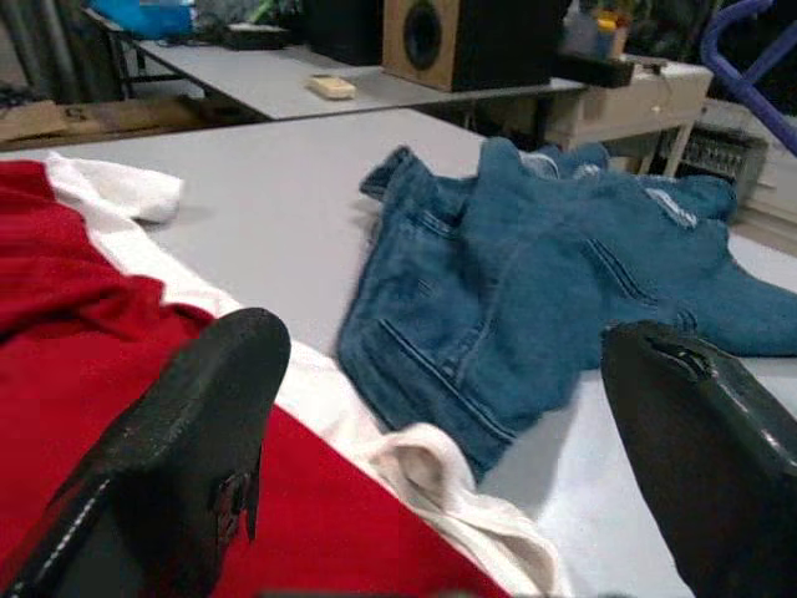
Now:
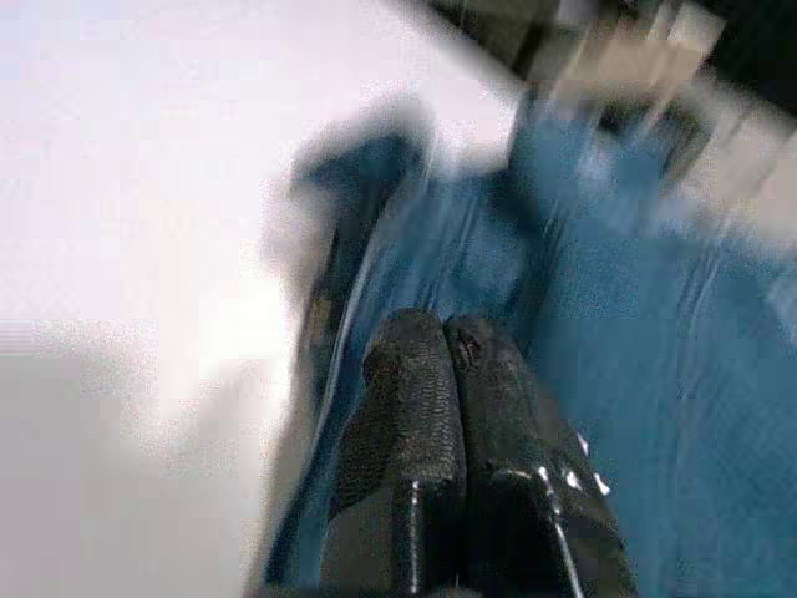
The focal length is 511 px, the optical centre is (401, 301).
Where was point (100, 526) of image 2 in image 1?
[298, 294]
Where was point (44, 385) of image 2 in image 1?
[270, 266]
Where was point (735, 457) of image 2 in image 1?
[558, 244]
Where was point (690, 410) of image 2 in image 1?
[535, 231]
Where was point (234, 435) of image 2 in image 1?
[341, 274]
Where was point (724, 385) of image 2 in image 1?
[560, 225]
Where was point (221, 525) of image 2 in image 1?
[339, 293]
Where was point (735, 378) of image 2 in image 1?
[568, 222]
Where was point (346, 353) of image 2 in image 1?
[379, 235]
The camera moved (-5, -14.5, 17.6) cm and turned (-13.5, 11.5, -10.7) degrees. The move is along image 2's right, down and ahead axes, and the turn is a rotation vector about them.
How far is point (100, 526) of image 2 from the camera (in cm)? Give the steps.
Match in image 1: (298, 294)
Lens distortion: small
Without the rotation = (298, 294) rotated by (13.5, -11.5, 10.7) degrees = (195, 135)
Parallax in y = 135 − 526 = -391 px
Pixels from centre = 135 − 301 = -166 px
Depth = (focal length × move down − pixels from centre × move ahead) / parallax = (511 × (-14.5) − (-166) × 17.6) / (-391) = (-7409.5 − (-2921.6)) / (-391) = -4487.9 / (-391) = 11.5 cm
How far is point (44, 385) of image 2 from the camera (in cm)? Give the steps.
Match in image 1: (270, 266)
Lens distortion: small
Without the rotation = (270, 266) rotated by (13.5, -11.5, 10.7) degrees = (165, 95)
Parallax in y = 95 − 385 = -290 px
Pixels from centre = 95 − 301 = -206 px
Depth = (focal length × move down − pixels from centre × move ahead) / parallax = (511 × (-14.5) − (-206) × 17.6) / (-290) = (-7409.5 − (-3625.6)) / (-290) = -3783.9 / (-290) = 13.0 cm
